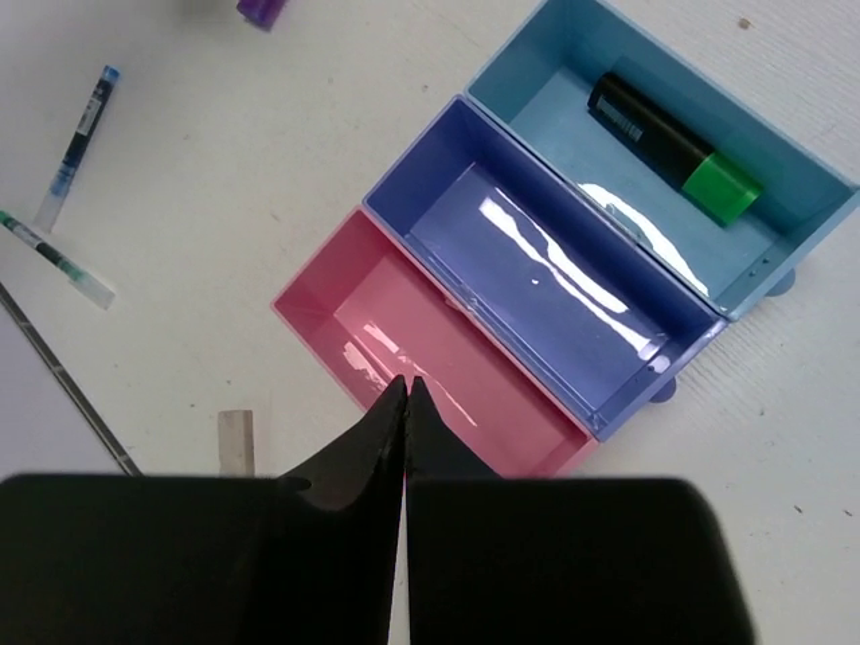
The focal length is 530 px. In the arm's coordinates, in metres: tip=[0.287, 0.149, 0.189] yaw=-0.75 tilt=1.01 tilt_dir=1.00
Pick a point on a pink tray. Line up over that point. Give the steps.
Pink tray: at (464, 367)
Spot straight below the gripper: (498, 385)
Gap right in the picture ≈ -0.020 m
Gap up in the picture ≈ 0.011 m
Picture right, in the arm's axes = (cos(yaw), sin(yaw)) = (cos(-0.75), sin(-0.75)) = (0.732, -0.682)
Picture up, in the arm's axes = (-sin(yaw), cos(yaw)) = (0.682, 0.732)
Move = gap right × picture right + gap up × picture up = -0.020 × (0.732, -0.682) + 0.011 × (0.682, 0.732) = (-0.007, 0.022) m
Target = tip + move = (0.287, 0.149) + (-0.007, 0.022) = (0.280, 0.171) m
Length of the move = √((-0.007)² + 0.022²) = 0.023 m
Lined up to begin with (within 0.02 m)? 0.023 ≥ 0.02, so no
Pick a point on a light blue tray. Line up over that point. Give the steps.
Light blue tray: at (808, 180)
Spot straight below the gripper: (498, 385)
Gap right in the picture ≈ 0.148 m
Gap up in the picture ≈ 0.091 m
Picture right, in the arm's axes = (cos(yaw), sin(yaw)) = (cos(-0.75), sin(-0.75)) = (0.732, -0.682)
Picture up, in the arm's axes = (-sin(yaw), cos(yaw)) = (0.682, 0.732)
Move = gap right × picture right + gap up × picture up = 0.148 × (0.732, -0.682) + 0.091 × (0.682, 0.732) = (0.170, -0.034) m
Target = tip + move = (0.287, 0.149) + (0.170, -0.034) = (0.457, 0.115) m
Length of the move = √(0.170² + (-0.034)²) = 0.173 m
Lined up to begin with (within 0.02 m)? 0.173 ≥ 0.02, so no
